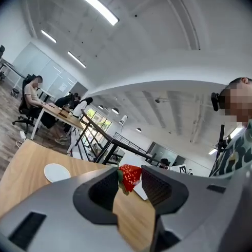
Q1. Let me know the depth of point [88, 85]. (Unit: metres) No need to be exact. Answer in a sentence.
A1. The distance between the camera and point [88, 85] comes out to 4.5 m.

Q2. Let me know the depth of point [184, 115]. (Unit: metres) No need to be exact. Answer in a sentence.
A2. The distance between the camera and point [184, 115] comes out to 3.3 m.

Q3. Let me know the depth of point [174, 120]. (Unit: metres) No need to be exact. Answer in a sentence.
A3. The distance between the camera and point [174, 120] comes out to 4.1 m.

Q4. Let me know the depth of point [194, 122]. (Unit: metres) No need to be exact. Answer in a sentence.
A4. The distance between the camera and point [194, 122] comes out to 2.8 m.

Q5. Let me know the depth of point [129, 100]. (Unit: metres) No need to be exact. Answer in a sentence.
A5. The distance between the camera and point [129, 100] comes out to 5.6 m.

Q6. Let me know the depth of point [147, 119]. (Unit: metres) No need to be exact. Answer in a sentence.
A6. The distance between the camera and point [147, 119] comes out to 6.7 m.

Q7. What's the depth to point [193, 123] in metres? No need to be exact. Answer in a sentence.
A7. Point [193, 123] has a depth from the camera of 3.0 m.

